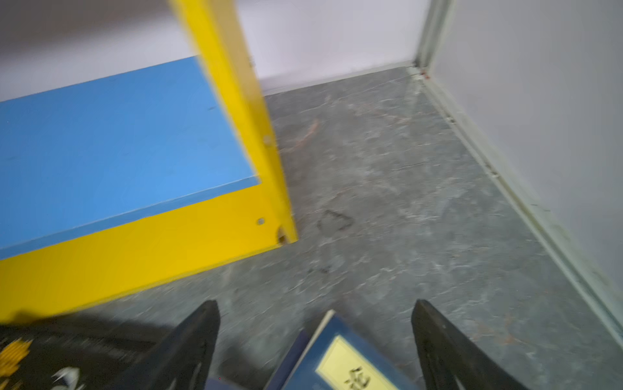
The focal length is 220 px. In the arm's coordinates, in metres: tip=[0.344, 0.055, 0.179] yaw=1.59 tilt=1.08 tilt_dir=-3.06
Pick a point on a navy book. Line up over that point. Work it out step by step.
Navy book: pixel (340, 361)
Going straight down, the gripper lands at: (327, 332)
Error right in the image ≈ 0.011 m
Error up in the image ≈ -0.019 m
Image right, in the arm's axes = (cos(yaw), sin(yaw)) = (cos(1.59), sin(1.59)) = (-0.019, 1.000)
Image up, in the arm's axes = (-sin(yaw), cos(yaw)) = (-1.000, -0.019)
Move = error right * image right + error up * image up = 0.011 * (-0.019, 1.000) + (-0.019) * (-1.000, -0.019) = (0.019, 0.011) m
Goal = tip + move = (0.344, 0.055) + (0.019, 0.011) = (0.363, 0.066) m
Distance to move = sqrt(0.019^2 + 0.011^2) = 0.022 m
Already lined up (within 0.02 m)? 0.022 >= 0.02, so no
